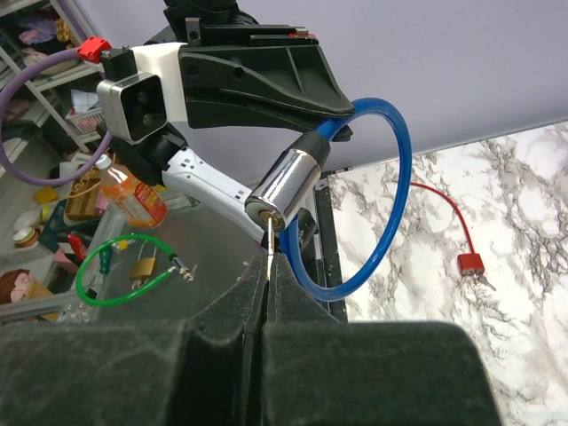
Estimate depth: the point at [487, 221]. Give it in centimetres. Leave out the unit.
60.8
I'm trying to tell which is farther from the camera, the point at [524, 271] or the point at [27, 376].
point at [524, 271]
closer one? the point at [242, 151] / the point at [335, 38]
point at [335, 38]
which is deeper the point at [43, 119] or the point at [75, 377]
point at [43, 119]
